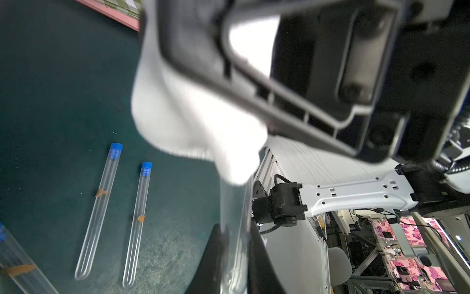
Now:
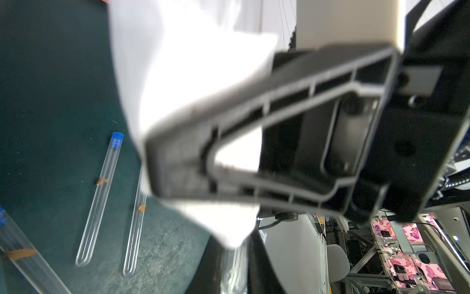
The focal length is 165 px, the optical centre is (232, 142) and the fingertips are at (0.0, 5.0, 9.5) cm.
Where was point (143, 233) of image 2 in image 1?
[143, 244]
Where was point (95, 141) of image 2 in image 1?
[93, 153]
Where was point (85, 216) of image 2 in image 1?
[84, 229]
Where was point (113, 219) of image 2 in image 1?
[112, 230]
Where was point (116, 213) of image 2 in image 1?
[115, 224]
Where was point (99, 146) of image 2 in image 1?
[97, 158]
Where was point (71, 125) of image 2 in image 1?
[69, 137]
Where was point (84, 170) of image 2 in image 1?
[83, 182]
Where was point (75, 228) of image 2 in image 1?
[74, 240]
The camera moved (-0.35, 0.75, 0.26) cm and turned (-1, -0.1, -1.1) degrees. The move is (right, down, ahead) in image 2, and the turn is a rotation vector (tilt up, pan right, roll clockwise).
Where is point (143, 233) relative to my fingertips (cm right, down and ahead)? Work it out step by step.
Same point in image 1: (143, 244)
Lens distortion: small
Corrected for the turn = (143, 244) rotated by (1, 0.1, 1.1) degrees = (142, 238)
Shift in y = 238 - 233 = 5 px, too small to triangulate
Estimated depth ≈ 24.1 cm
Right of the camera ≈ -13.0 cm
Down from the camera ≈ 12.6 cm
Offset = (right, down, depth) - fingertips = (-13.0, 12.6, 24.1) - (0.0, 5.0, 9.5) = (-13.0, 7.6, 14.6) cm
Between the fingers? no
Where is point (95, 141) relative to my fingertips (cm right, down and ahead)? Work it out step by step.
Same point in image 1: (93, 153)
Lens distortion: small
Corrected for the turn = (93, 153) rotated by (1, 0.1, 1.1) degrees = (93, 147)
Shift in y = 147 - 141 = 6 px, too small to triangulate
Estimated depth ≈ 23.4 cm
Right of the camera ≈ -19.6 cm
Down from the camera ≈ 0.0 cm
Offset = (right, down, depth) - fingertips = (-19.6, 0.0, 23.4) - (0.0, 5.0, 9.5) = (-19.6, -5.0, 13.9) cm
Between the fingers? no
